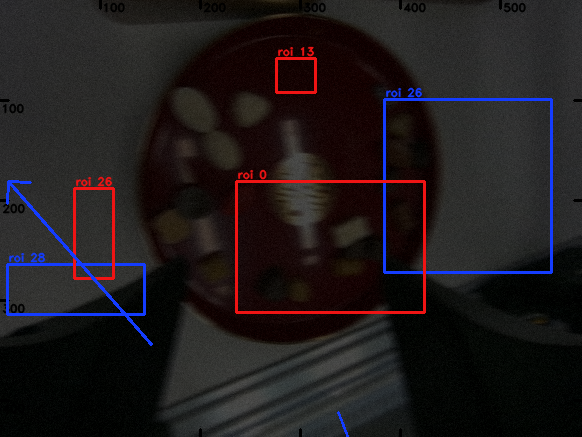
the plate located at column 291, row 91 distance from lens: 32.7 centimetres
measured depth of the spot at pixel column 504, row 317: 8.4 centimetres
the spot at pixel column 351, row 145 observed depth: 36.0 centimetres
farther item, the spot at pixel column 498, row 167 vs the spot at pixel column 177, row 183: the spot at pixel column 498, row 167
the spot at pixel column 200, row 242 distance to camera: 32.2 centimetres
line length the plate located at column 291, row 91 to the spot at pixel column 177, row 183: 13.2 centimetres
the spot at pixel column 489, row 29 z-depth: 40.2 centimetres
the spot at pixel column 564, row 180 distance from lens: 50.0 centimetres
